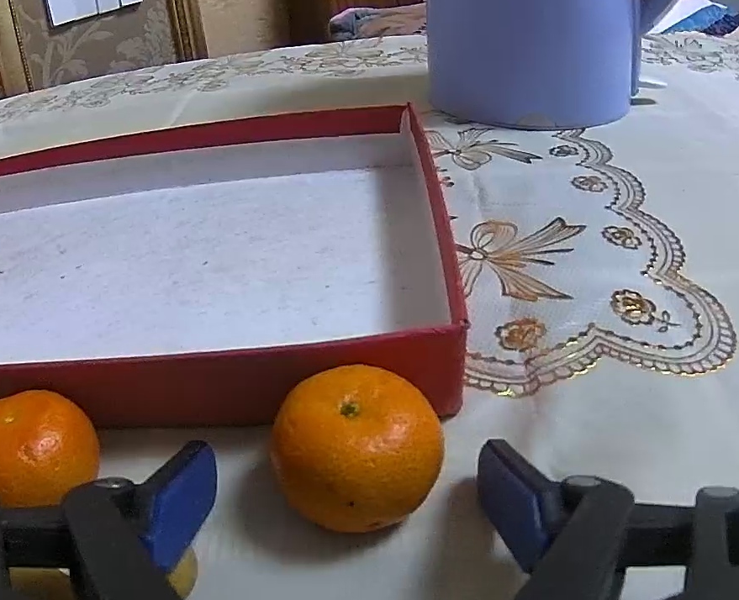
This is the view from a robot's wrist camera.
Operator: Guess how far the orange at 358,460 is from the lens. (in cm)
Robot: Around 14.1 cm.
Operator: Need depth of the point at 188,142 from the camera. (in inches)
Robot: Around 12.9 in.
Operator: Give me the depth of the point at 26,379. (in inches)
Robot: Around 6.7 in.
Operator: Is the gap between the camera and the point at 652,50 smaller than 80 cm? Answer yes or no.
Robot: Yes.
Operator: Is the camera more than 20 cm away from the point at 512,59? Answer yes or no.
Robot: Yes.
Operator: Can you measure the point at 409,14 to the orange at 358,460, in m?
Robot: Around 1.169 m.
